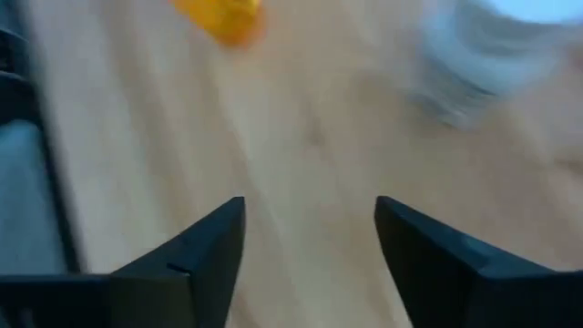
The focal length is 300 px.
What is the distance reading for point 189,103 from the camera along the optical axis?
0.640ft

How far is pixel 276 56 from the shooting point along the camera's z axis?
0.589 ft

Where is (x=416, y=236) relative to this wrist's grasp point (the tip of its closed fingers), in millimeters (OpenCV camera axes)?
(23, 1, -28)

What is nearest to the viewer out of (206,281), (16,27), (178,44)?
(206,281)

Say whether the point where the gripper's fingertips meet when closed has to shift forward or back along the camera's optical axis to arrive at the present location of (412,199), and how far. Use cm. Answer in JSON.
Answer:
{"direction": "forward", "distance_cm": 4.0}

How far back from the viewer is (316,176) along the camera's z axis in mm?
165

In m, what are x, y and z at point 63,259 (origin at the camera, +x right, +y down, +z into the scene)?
(-0.165, 0.067, 0.212)

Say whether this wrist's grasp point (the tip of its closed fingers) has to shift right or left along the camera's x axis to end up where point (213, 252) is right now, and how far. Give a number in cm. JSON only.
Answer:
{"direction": "left", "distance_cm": 2.9}

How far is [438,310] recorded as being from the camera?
73 millimetres

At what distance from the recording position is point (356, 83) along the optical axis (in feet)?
0.536

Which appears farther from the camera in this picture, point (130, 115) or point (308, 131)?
point (130, 115)

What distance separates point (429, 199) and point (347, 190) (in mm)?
40

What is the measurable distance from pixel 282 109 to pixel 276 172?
37mm

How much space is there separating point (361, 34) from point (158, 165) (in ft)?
0.492

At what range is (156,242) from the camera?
0.192 m

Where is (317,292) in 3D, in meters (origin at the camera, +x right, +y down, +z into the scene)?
(0.013, 0.067, 0.158)

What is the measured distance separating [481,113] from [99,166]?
24.1 cm

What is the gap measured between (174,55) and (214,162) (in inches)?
3.25

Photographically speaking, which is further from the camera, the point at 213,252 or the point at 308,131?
the point at 308,131

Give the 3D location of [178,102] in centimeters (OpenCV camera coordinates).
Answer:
(-7.6, -4.2, 19.7)

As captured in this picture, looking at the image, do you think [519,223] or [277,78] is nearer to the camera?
[519,223]

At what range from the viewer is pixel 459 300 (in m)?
0.065

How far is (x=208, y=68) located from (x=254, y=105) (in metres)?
0.043

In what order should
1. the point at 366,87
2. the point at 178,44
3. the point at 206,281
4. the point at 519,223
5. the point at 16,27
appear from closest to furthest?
the point at 206,281
the point at 519,223
the point at 366,87
the point at 178,44
the point at 16,27

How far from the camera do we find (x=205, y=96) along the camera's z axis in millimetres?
192

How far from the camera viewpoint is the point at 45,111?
23.4 cm

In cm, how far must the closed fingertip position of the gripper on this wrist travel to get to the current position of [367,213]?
5.4
